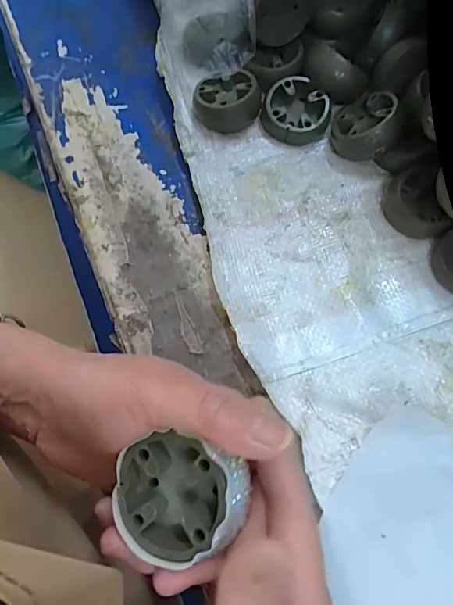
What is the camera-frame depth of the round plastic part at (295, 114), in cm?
35.1
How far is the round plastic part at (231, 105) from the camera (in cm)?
35.0
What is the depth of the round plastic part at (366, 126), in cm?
33.3
